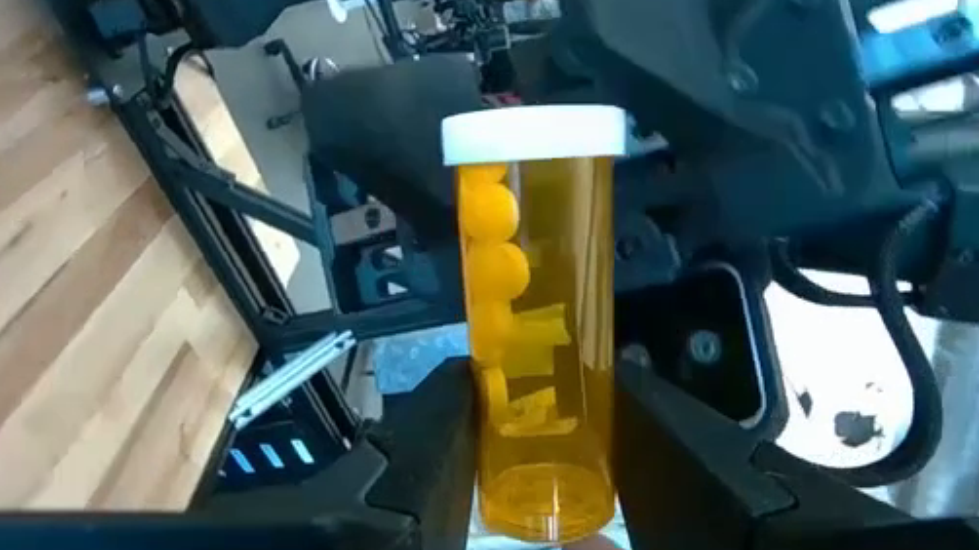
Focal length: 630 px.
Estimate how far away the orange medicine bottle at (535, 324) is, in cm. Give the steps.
Real span: about 6.0 cm
Edge pixels: (535, 106), (535, 541)
Span in the image = 541 - 106 = 435 px
Depth = focal length * real span / span in the image = 630 * 6.0 / 435 = 8.7 cm
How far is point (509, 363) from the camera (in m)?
0.091
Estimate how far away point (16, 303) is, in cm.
42.7
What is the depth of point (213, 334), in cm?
64.1
